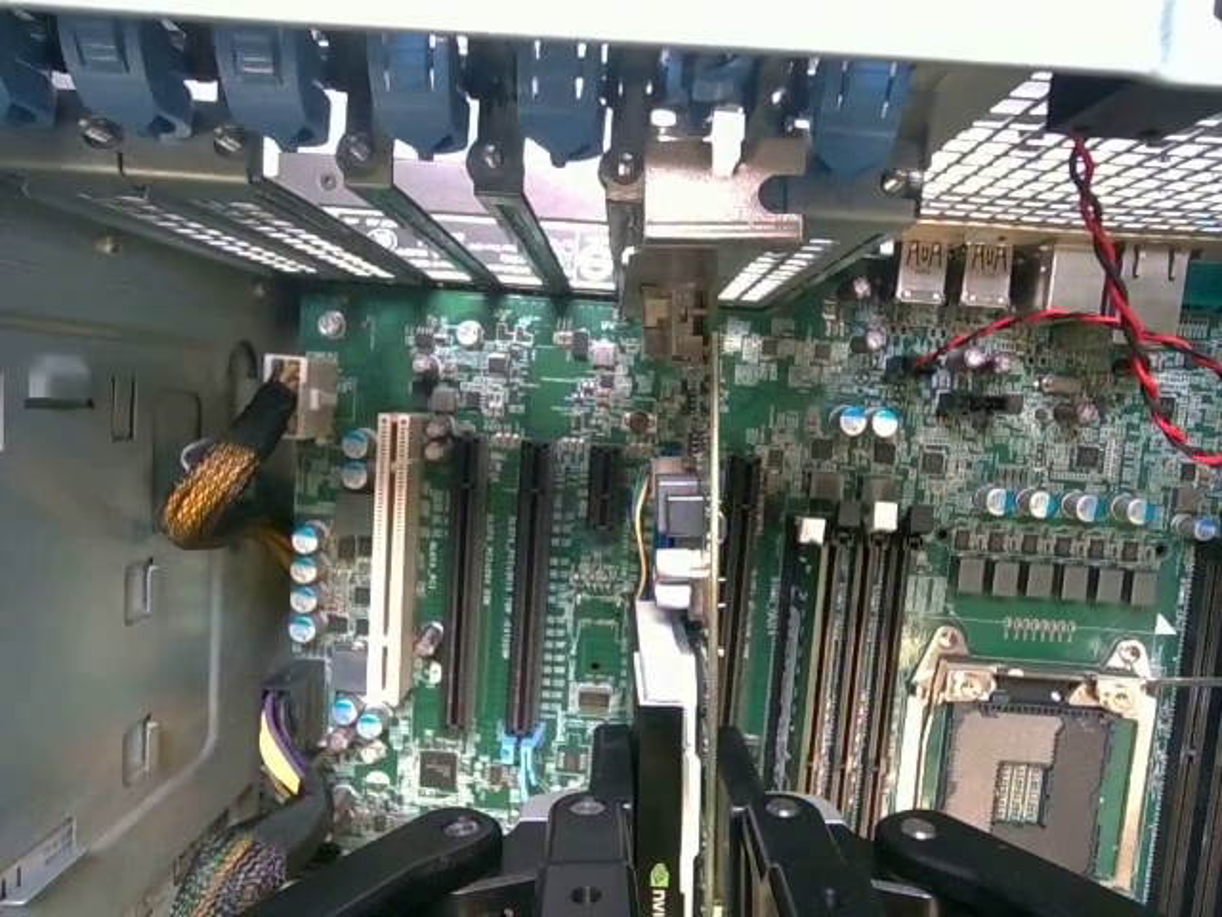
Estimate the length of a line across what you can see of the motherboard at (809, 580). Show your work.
Actual size ~ 27.2 cm
Endpoints: (295, 549), (1196, 605)
Apparent size = sqrt((1196 - 295)**2 + (605 - 549)**2) = 903 px
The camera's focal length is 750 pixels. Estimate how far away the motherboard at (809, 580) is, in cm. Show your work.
Distance = focal length * actual size / apparent size = 750 * 27.2 / 903 = 22.6 cm
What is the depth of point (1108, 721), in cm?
22.7
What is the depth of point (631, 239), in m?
0.143
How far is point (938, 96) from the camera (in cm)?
11.0
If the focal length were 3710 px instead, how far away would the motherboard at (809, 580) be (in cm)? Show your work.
Distance = focal length * actual size / apparent size = 3710 * 27.2 / 903 = 111.8 cm
